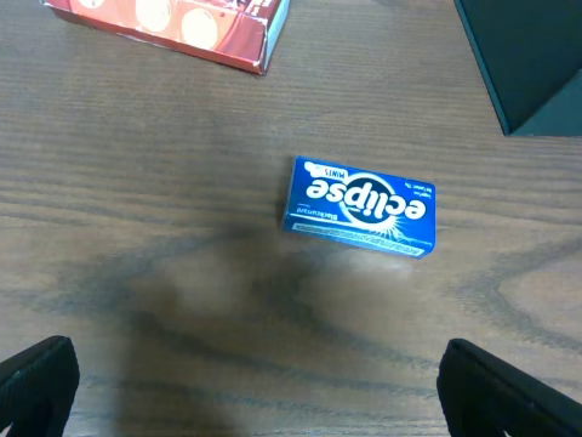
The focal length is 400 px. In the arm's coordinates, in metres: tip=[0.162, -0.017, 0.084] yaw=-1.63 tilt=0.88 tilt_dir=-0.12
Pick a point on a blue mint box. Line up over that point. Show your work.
Blue mint box: pixel (364, 208)
Going straight down, the gripper lands at: (237, 376)
Offset right in the image ~ 0.060 m
Offset up in the image ~ 0.079 m
Image right, in the arm's axes = (cos(yaw), sin(yaw)) = (cos(-1.63), sin(-1.63)) = (-0.059, -0.998)
Image up, in the arm's axes = (-sin(yaw), cos(yaw)) = (0.998, -0.059)
Move = offset right * image right + offset up * image up = 0.060 * (-0.059, -0.998) + 0.079 * (0.998, -0.059) = (0.075, -0.065) m
Target = tip + move = (0.162, -0.017) + (0.075, -0.065) = (0.237, -0.082) m
Distance to move = sqrt(0.075**2 + (-0.065)**2) = 0.099 m
Lined up before the move (within 0.02 m)? 0.099 >= 0.02, so no
